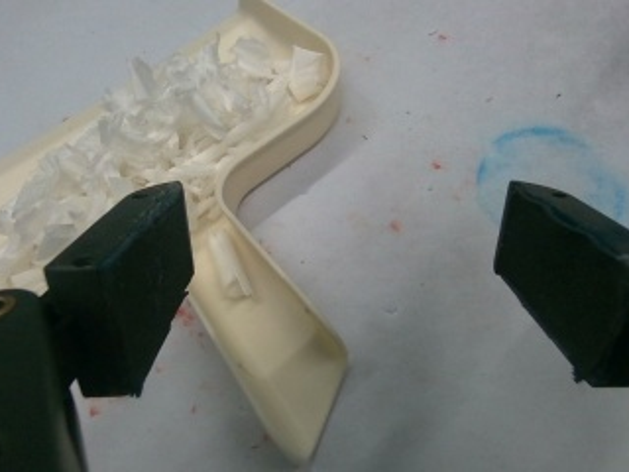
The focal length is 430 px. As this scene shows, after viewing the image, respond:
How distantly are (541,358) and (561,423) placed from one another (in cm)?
1.7

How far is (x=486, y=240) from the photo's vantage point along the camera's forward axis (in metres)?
0.14

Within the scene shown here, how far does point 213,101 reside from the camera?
6.18 inches

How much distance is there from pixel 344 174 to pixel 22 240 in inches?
4.42

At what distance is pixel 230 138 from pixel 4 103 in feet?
0.50

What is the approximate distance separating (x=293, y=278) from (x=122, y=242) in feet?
0.24

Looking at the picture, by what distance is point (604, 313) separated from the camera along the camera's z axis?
2.86 inches

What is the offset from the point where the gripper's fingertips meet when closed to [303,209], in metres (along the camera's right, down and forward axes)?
(-0.011, -0.005, 0.048)

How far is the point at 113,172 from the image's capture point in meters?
0.15

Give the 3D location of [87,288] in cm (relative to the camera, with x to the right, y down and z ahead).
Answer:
(-3.7, 0.8, 7.0)

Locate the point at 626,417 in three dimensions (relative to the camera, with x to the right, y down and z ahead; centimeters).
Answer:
(7.9, 4.6, 10.5)

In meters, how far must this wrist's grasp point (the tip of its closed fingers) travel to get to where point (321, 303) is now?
0.04

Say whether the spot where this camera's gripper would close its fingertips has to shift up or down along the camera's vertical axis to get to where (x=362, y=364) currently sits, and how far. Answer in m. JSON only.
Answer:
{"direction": "down", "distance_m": 0.042}

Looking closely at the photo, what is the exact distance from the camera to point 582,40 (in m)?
0.17

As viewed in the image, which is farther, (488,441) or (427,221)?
(427,221)

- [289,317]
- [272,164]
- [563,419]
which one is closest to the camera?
[563,419]

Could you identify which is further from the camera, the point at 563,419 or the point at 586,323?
the point at 563,419

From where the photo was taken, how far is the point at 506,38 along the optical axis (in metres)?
0.18

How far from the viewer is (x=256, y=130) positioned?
15.6cm

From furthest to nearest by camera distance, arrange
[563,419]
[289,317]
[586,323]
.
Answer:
[289,317], [563,419], [586,323]

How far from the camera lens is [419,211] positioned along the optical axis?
0.478 ft

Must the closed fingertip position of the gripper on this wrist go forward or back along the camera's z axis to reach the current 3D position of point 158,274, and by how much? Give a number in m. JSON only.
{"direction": "back", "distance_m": 0.020}

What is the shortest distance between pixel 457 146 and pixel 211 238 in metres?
0.10

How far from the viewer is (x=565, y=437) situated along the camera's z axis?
105mm

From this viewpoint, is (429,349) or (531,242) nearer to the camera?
(531,242)

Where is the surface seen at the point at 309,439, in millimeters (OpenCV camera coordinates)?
(-1, 55, 116)

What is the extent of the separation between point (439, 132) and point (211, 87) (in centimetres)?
8.7
